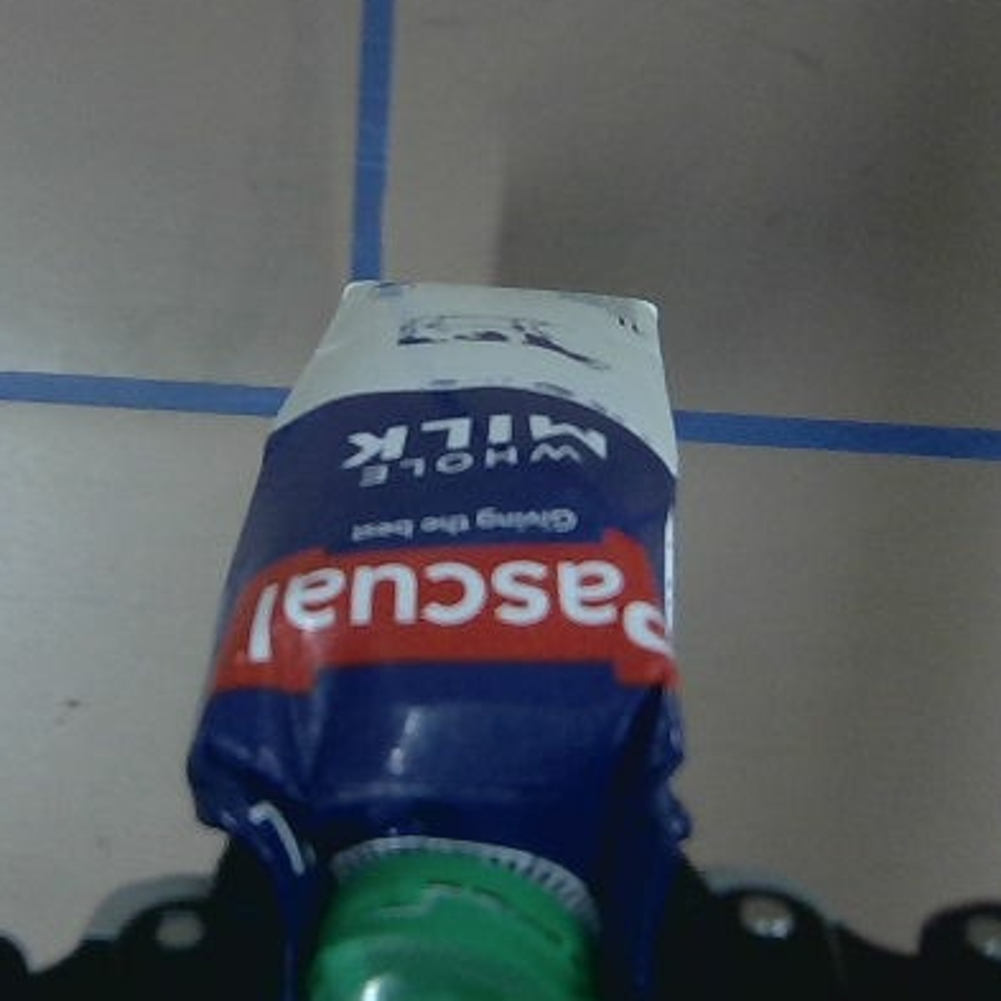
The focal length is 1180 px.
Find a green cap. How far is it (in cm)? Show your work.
Pixel: (421, 925)
Edges: (322, 925), (582, 925)
Apparent span = 582 - 322 = 260 px
True span: about 2.7 cm
Distance from the camera = focal length * true span / apparent span = 1180 * 2.7 / 260 = 12.3 cm
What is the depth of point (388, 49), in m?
0.36
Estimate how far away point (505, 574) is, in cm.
13.8
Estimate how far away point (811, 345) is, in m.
0.37
